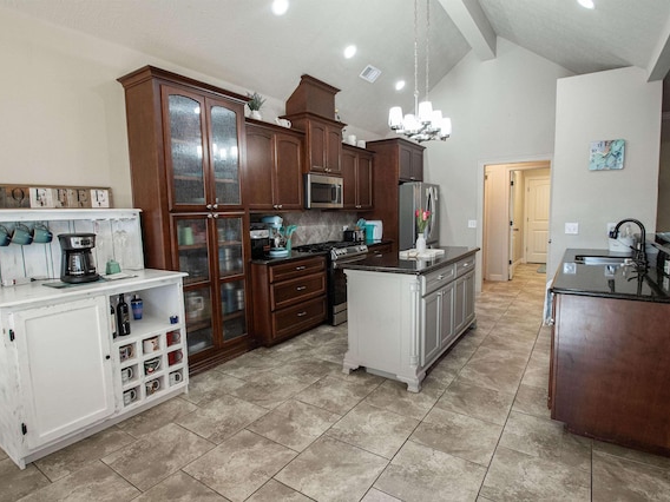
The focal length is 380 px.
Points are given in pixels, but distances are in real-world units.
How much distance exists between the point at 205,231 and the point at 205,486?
6.38 feet

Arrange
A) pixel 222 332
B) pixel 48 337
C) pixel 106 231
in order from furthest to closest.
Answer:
1. pixel 222 332
2. pixel 106 231
3. pixel 48 337

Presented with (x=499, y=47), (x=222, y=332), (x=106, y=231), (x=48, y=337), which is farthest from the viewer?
(x=499, y=47)

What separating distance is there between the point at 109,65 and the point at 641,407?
4135 mm

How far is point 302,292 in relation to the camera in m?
4.06

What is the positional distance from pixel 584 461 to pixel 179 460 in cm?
218

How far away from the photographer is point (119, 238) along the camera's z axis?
9.58 feet

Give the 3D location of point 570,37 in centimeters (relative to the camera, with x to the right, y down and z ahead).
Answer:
(244, -222, 397)

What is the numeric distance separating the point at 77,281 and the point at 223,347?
1370 millimetres

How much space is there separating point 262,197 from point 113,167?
1.40 m

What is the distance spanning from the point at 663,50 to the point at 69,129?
4447mm

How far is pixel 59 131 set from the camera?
2.65 metres

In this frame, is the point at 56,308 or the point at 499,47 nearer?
the point at 56,308

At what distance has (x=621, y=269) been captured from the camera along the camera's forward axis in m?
2.81

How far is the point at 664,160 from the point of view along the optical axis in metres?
5.52

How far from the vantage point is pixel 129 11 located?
2.71 metres

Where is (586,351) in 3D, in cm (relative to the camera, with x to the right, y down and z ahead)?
(141, 57, 215)

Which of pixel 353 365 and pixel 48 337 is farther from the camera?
pixel 353 365

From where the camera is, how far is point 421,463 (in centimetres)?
203

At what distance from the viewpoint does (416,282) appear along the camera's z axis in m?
2.77

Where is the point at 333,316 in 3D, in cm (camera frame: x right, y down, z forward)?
(-2, 77, 444)

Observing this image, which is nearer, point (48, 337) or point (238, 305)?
point (48, 337)

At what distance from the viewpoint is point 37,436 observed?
6.74ft
